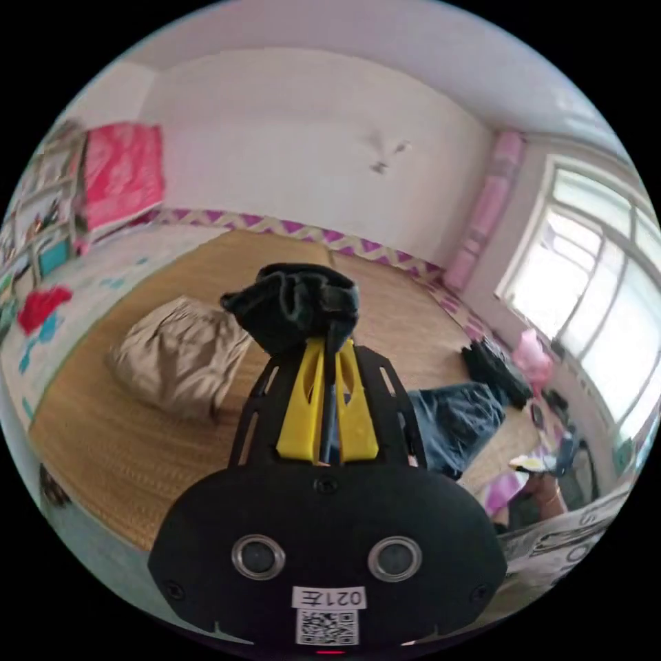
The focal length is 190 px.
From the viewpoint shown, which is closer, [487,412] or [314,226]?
[487,412]

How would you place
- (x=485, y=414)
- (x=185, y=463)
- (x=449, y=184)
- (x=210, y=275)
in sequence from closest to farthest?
(x=185, y=463) → (x=485, y=414) → (x=210, y=275) → (x=449, y=184)

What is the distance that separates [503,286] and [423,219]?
1.621 m

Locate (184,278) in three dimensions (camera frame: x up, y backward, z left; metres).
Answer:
(0.413, -1.121, 1.082)

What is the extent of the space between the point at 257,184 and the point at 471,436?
3355 mm

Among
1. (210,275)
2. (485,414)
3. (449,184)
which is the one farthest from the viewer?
(449,184)

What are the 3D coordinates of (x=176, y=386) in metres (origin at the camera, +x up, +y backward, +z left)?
(-0.165, -0.498, 0.514)

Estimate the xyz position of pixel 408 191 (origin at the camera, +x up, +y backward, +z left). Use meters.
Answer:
(2.152, -2.313, -1.113)

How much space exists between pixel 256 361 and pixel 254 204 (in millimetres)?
2564

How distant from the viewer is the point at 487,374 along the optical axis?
3.653 feet

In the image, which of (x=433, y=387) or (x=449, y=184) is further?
(x=449, y=184)

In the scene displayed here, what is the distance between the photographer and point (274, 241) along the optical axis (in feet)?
7.411

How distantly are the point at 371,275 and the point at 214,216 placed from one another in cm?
243.3

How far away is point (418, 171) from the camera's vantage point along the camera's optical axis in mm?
2103

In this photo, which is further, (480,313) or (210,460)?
(480,313)

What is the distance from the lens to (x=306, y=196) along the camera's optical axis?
7.502 feet

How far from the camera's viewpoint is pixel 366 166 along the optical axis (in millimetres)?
2063

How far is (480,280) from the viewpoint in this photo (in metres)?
2.506

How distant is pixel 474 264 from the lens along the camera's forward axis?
102.15 inches

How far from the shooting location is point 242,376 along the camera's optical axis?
27.95 inches

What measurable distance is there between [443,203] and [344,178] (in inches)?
64.67

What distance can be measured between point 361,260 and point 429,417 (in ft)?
7.881

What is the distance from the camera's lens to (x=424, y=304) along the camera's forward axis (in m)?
2.051
